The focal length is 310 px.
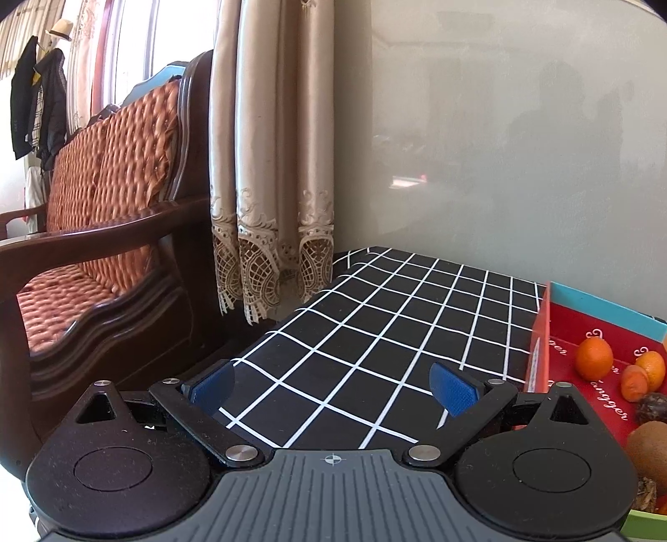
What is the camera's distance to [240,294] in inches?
21.02

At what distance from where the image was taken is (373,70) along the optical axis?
1.420 ft

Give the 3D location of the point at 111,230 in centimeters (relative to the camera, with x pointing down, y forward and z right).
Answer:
(-8.5, 37.1, -32.8)

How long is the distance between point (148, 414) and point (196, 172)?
0.561m

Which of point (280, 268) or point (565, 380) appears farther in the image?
point (280, 268)

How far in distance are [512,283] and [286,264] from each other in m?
0.368

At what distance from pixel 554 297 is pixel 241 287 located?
0.470 metres

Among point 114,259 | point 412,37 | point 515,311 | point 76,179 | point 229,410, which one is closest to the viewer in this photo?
point 229,410

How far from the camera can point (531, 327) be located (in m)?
0.286

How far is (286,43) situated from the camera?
14.99 inches

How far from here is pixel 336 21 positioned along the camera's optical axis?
415 millimetres

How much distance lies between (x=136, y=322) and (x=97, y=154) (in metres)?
0.678

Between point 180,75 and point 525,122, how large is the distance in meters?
0.694

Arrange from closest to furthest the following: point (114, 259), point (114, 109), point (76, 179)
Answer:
point (114, 259), point (114, 109), point (76, 179)

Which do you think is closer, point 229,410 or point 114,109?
point 229,410

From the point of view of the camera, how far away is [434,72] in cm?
38.9

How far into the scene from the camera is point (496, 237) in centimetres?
44.4

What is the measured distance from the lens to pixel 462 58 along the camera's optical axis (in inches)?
14.05

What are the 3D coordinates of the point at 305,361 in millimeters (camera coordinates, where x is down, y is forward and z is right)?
(58, 241, -22)

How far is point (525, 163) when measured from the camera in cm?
37.7

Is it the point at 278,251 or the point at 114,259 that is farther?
the point at 114,259

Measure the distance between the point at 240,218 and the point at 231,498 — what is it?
45.6cm

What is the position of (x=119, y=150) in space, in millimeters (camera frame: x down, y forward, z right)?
(-362, 617, -561)
